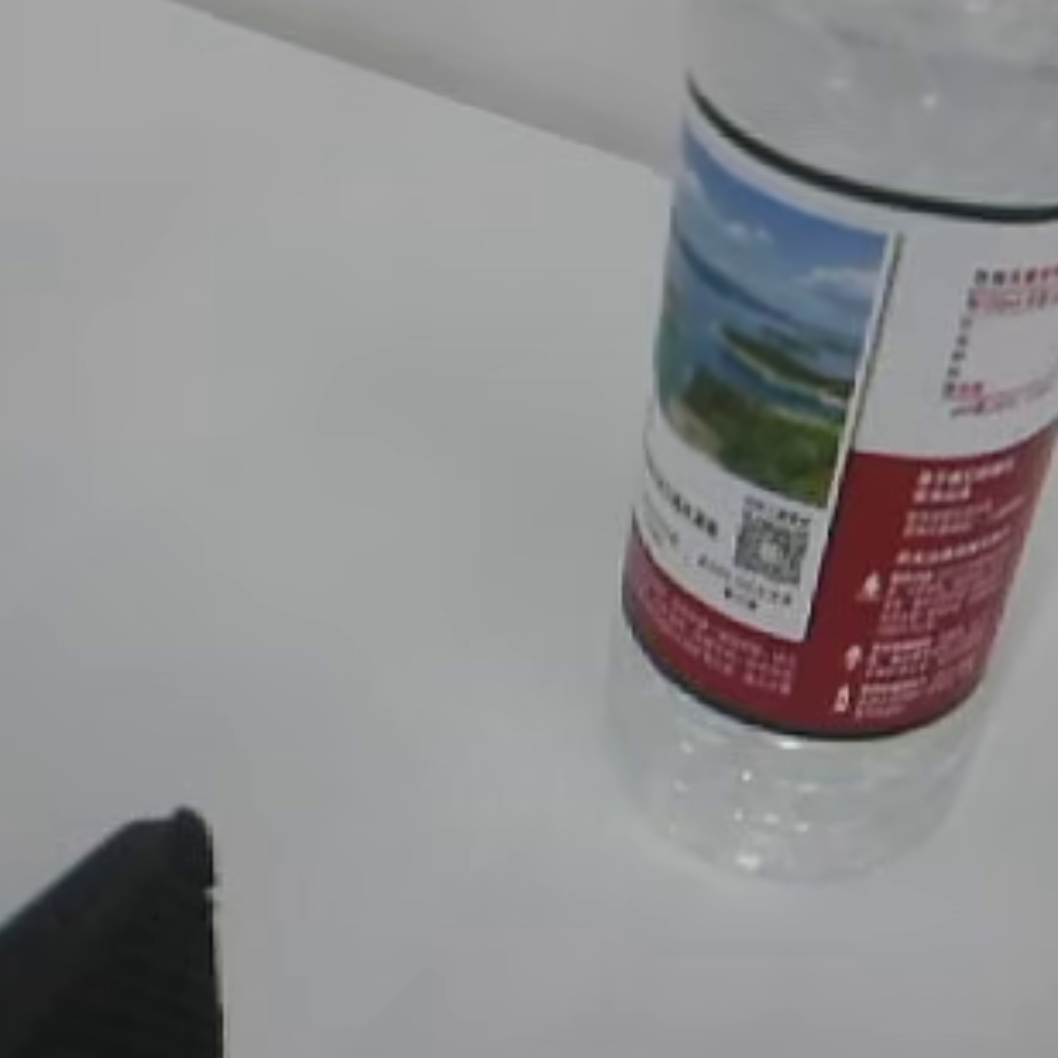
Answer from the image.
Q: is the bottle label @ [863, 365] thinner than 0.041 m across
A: No.
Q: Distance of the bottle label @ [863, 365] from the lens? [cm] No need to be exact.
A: Estimated at 22 cm.
